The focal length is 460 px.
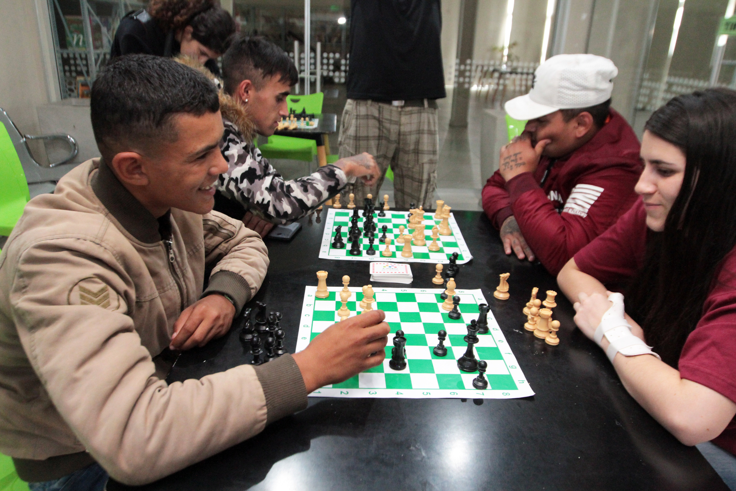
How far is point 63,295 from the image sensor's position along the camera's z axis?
82 cm

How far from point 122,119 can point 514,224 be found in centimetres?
146

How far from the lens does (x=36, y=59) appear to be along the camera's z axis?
14.7 feet

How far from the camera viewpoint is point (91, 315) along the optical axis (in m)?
0.82

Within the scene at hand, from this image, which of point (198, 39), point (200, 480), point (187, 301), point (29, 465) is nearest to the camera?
point (200, 480)

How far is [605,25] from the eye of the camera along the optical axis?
4516 millimetres

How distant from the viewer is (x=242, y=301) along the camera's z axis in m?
1.28

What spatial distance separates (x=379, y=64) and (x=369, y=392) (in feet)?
7.79

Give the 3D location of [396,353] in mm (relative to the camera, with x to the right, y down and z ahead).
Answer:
(69, 258, 1090)

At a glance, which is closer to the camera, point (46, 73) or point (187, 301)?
point (187, 301)

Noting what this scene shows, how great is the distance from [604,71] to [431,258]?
103 cm

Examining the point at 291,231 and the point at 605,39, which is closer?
the point at 291,231

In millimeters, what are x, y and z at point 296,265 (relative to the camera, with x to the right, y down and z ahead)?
(-246, 70, 1571)

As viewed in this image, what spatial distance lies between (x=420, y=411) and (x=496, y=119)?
4090 millimetres

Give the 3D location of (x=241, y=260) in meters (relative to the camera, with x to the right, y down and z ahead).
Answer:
(-0.39, 0.05, 1.40)

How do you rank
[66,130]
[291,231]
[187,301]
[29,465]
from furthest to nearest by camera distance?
[66,130]
[291,231]
[187,301]
[29,465]

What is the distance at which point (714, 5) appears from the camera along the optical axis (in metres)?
2.93

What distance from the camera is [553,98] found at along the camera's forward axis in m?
1.88

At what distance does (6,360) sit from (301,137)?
371 centimetres

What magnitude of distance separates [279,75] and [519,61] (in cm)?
396

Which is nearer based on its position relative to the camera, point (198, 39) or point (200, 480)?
point (200, 480)

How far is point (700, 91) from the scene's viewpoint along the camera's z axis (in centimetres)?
122

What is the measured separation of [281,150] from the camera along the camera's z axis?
14.9 ft
